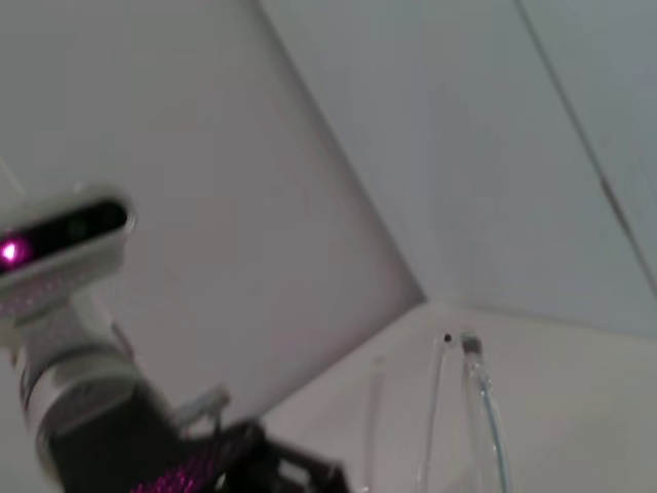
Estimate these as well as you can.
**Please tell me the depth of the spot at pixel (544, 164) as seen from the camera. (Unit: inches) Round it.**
22 inches.

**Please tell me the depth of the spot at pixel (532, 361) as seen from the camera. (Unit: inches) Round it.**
25 inches.

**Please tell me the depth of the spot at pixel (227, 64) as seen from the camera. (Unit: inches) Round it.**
30 inches.

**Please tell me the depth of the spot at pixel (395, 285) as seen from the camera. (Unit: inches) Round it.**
35 inches.

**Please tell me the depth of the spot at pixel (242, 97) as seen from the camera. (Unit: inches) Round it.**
31 inches.

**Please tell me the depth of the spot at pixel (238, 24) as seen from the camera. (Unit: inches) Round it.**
31 inches.

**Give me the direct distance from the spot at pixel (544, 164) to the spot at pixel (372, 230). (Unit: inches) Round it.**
13 inches.

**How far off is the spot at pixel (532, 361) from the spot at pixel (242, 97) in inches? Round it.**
18 inches.

